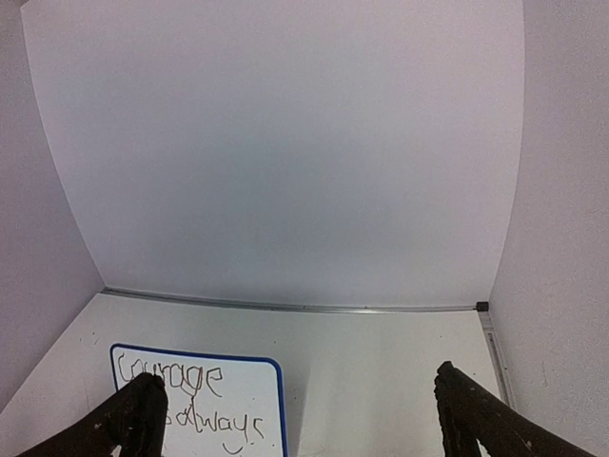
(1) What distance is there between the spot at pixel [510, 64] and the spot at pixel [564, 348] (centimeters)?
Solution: They're about 47.9cm apart.
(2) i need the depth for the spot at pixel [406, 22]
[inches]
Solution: I'd say 18.1in.
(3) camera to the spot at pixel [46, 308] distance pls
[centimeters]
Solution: It's 74.0cm away.
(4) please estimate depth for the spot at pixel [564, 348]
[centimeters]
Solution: Roughly 34.6cm from the viewpoint.
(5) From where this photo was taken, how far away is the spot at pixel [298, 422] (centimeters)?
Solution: I'd say 52.0cm.
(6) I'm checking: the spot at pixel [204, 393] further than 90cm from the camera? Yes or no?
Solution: no
